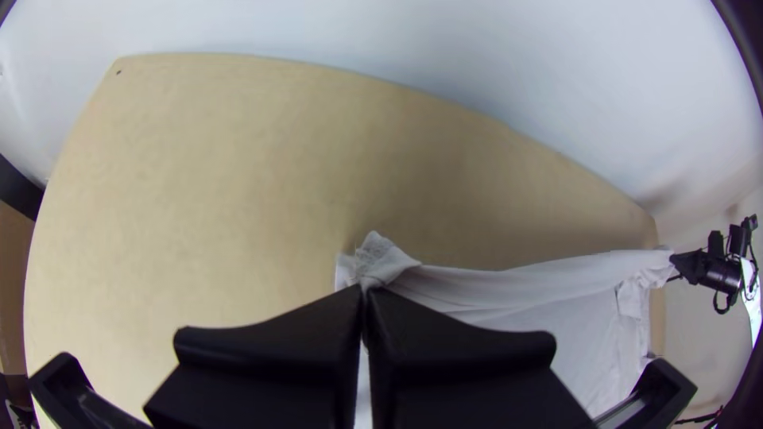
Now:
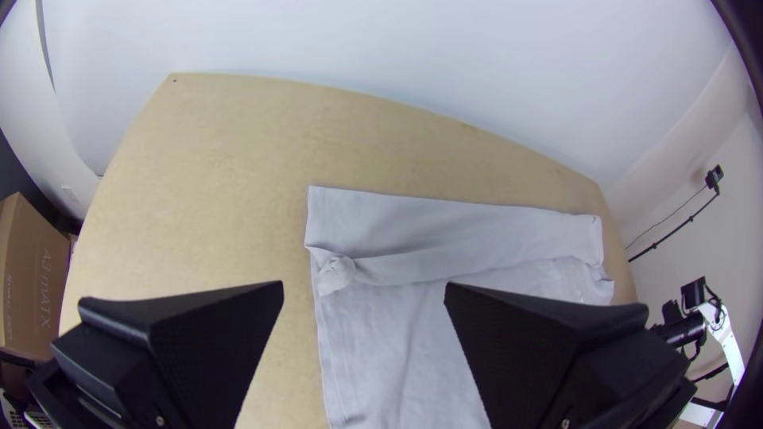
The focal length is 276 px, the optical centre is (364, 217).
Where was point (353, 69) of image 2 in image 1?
[419, 50]
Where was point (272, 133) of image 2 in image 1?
[265, 193]
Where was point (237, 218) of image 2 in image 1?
hidden
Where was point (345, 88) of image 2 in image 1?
[400, 79]
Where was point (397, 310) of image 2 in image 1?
out of view
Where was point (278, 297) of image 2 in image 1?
on the gripper
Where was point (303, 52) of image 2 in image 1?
[330, 12]
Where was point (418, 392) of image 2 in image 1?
out of view
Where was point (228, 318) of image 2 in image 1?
on the gripper
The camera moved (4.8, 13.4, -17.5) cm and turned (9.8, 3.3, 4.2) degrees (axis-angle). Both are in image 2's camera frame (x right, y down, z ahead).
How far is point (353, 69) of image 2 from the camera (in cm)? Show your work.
In image 1: (419, 50)
Lens distortion: too large to triangulate
Depth ≈ 43.0 cm
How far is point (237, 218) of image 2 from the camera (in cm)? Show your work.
In image 1: hidden, so can't triangulate
Depth ≈ 27.7 cm
